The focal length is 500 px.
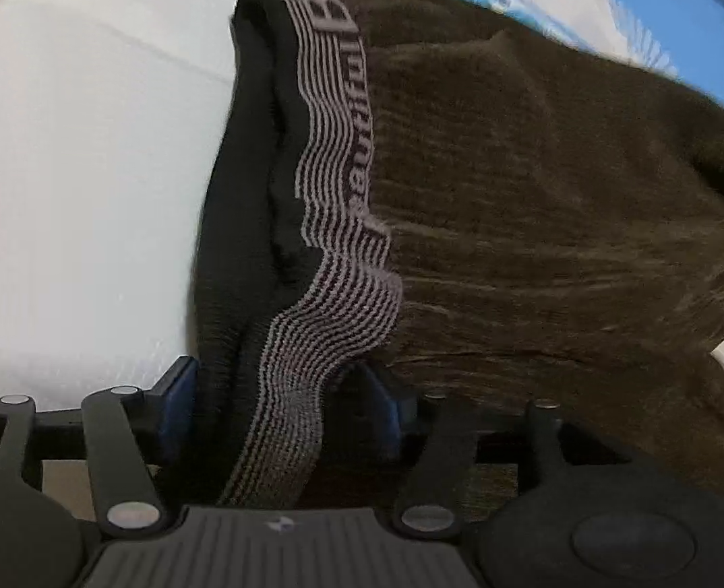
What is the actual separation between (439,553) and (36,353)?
0.140 m

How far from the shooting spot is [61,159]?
0.156 meters

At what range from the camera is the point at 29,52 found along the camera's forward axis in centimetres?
15.8

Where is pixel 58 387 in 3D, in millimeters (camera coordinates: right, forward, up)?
(-96, 138, -32)

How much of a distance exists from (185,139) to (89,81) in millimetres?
49

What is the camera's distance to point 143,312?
0.518 ft

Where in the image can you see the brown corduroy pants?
(534,203)

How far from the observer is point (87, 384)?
14.3 centimetres

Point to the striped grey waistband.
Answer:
[332, 176]

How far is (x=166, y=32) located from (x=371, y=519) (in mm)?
213

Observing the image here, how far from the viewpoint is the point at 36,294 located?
0.141 metres

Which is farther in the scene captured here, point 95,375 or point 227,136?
point 227,136

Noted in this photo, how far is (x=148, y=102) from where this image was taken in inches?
7.02

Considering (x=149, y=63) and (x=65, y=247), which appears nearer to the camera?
(x=65, y=247)

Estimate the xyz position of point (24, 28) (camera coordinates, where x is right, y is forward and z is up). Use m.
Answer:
(-0.144, 0.159, 0.115)

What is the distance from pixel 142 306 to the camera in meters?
0.158

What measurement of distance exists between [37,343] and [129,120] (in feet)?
0.308

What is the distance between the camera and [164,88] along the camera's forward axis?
183 millimetres

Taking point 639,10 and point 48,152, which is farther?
point 639,10
